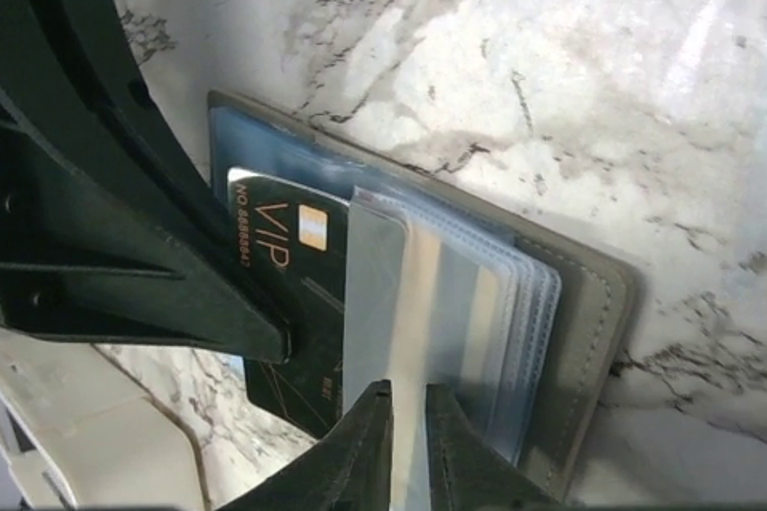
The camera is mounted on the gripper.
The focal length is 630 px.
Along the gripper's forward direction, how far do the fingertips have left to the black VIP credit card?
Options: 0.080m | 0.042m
0.042m
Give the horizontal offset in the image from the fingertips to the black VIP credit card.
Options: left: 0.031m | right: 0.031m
left: 0.031m
